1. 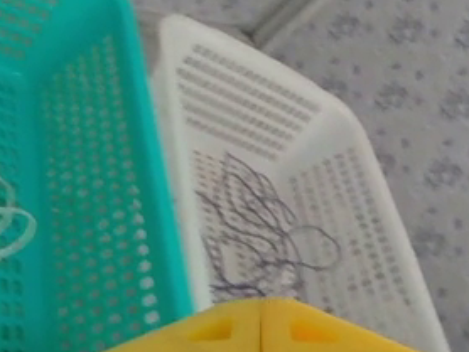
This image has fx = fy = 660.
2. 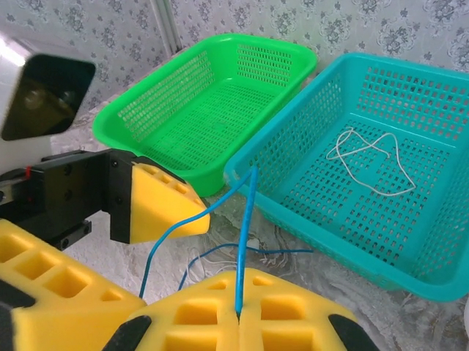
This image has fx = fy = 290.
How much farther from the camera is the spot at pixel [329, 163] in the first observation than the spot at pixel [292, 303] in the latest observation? 61.9 centimeters
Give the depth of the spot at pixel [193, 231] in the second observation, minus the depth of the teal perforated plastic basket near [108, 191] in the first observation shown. -25.4 centimeters
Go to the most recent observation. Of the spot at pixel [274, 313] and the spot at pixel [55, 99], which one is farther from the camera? the spot at pixel [55, 99]
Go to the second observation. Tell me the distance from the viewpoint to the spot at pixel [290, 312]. about 7.2 centimeters
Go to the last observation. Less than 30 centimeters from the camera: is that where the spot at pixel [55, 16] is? no
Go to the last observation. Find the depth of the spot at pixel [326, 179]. about 44.4 centimeters
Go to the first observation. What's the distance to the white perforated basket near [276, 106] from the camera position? about 66.2 centimeters
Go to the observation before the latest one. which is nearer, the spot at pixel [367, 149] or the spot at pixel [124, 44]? the spot at pixel [124, 44]
